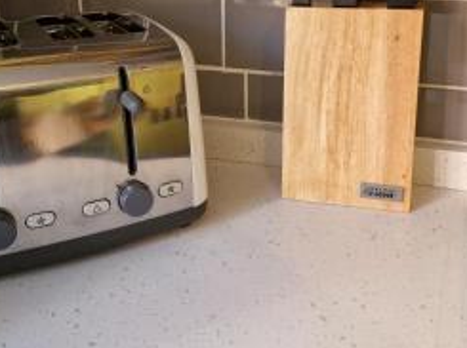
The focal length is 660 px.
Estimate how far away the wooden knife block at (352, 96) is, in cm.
77.0
